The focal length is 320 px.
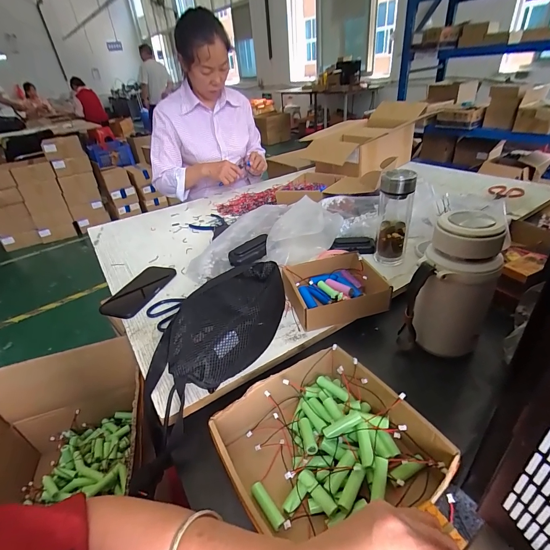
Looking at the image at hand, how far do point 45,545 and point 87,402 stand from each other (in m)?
0.54

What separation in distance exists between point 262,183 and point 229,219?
36.0cm

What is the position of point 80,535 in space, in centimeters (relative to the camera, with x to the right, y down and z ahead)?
(-14.8, 19.7, 24.0)

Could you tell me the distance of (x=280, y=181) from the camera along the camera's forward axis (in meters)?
1.32

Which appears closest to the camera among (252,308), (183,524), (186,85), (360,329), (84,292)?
(183,524)

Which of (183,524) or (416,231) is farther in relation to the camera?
(416,231)

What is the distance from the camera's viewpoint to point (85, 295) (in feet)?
7.35

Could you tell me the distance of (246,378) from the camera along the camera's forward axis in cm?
47.4

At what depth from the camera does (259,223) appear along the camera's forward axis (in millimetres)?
767

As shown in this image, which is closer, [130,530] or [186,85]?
[130,530]

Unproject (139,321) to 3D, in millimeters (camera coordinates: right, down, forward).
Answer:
(-257, 88, 598)

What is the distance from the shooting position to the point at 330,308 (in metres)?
0.52

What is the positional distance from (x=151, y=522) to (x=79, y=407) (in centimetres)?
54.6

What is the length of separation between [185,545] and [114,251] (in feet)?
2.72

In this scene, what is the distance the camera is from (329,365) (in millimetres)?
454

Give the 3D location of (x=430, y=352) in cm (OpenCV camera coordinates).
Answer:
(24.9, 12.4, 50.4)

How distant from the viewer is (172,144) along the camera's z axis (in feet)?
4.11

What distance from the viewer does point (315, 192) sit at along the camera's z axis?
928 millimetres

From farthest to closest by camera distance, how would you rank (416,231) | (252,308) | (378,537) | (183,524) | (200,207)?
(200,207) > (416,231) > (252,308) > (183,524) > (378,537)

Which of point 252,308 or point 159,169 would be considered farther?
point 159,169

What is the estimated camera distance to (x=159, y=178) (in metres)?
1.21

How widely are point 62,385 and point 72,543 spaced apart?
0.51m

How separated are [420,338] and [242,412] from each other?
30.2 cm
